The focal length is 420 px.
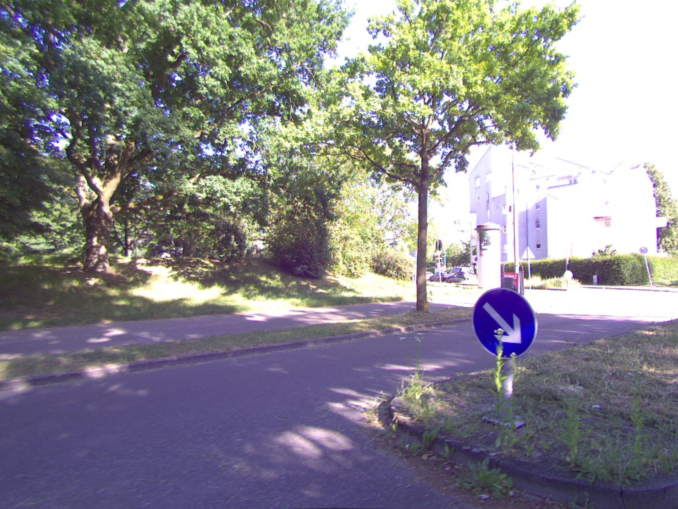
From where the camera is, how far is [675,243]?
76.2 m

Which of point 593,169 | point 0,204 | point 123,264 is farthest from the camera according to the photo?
point 593,169

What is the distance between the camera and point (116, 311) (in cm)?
1307

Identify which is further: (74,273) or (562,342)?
(74,273)

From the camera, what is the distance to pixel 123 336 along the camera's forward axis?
33.3 ft

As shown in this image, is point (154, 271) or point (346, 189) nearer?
point (154, 271)

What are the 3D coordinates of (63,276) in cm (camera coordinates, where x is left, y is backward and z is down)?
(1157, -1755, 88)

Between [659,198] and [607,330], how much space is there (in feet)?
278

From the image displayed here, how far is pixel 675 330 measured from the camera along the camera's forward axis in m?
8.74

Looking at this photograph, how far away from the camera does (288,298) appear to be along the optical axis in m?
17.3

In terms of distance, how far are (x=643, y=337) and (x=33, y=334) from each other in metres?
13.6

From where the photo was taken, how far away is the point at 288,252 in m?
24.0

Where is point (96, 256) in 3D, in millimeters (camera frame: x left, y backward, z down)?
(10949, -18850, 89)

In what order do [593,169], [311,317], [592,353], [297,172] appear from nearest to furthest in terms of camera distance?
[592,353], [311,317], [297,172], [593,169]

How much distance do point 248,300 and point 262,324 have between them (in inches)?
202

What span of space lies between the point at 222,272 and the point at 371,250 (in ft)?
42.9

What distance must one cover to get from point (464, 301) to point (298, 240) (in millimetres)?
10099

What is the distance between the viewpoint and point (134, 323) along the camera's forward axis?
39.5 feet

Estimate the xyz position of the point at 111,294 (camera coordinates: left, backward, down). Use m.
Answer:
(8.89, -16.33, 1.49)

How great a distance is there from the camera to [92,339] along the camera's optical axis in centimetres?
971

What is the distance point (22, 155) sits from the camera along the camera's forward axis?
10.2m

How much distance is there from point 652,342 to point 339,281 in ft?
60.7

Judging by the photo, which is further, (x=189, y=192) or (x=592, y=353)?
(x=189, y=192)
